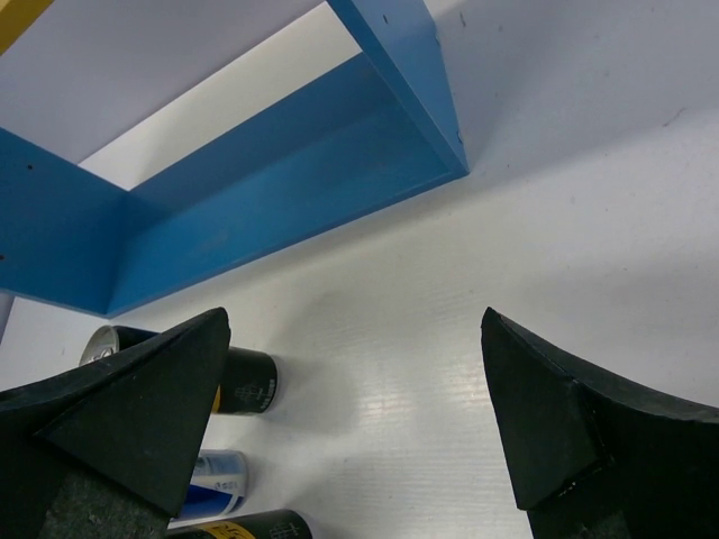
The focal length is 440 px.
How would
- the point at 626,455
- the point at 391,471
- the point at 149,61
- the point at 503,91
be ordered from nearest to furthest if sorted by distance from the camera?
the point at 626,455 → the point at 391,471 → the point at 503,91 → the point at 149,61

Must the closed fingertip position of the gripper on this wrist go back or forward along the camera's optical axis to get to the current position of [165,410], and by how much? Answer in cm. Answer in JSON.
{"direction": "back", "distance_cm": 4.3}

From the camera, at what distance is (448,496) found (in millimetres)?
290

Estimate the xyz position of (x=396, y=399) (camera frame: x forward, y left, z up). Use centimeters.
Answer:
(33.2, -2.1, -9.9)

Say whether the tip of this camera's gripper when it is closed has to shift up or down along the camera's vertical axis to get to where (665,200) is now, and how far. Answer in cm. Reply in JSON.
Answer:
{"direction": "up", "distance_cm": 6.2}

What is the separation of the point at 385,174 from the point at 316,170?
8.8cm

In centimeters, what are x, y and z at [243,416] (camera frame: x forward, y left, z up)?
(40.5, 11.5, -13.7)

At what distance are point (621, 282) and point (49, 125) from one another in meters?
0.887

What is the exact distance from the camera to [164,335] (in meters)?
0.117

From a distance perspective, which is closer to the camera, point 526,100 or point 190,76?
point 526,100

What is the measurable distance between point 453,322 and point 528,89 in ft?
0.673

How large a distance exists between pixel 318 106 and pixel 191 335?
41.6 cm

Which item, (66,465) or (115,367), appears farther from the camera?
(115,367)

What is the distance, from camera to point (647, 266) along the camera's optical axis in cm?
27.4

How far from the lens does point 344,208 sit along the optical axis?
0.415m

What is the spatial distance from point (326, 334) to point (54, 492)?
1.043ft

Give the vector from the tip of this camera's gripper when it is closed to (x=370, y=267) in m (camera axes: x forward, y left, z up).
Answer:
(0.238, -0.007, 0.018)

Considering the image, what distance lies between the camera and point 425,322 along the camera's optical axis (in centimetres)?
34.2

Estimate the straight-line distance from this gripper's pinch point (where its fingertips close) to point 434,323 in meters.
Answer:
0.197

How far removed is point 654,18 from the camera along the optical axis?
1.076 feet

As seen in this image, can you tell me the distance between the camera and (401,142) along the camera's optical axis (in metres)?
0.405

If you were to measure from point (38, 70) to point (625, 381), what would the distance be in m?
0.847

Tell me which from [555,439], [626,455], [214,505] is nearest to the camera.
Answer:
[626,455]

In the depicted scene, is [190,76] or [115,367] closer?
[115,367]

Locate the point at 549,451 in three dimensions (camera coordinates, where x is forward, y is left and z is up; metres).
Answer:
(0.091, -0.038, -0.038)

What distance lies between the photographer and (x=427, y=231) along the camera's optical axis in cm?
36.9

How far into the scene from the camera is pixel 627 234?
287 mm
